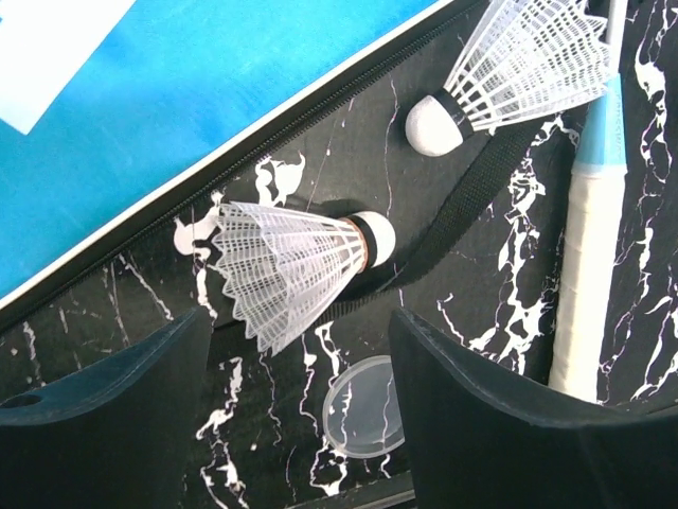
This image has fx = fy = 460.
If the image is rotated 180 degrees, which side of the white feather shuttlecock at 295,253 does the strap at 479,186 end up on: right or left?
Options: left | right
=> left
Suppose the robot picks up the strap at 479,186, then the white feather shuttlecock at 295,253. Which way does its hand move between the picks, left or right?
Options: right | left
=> left
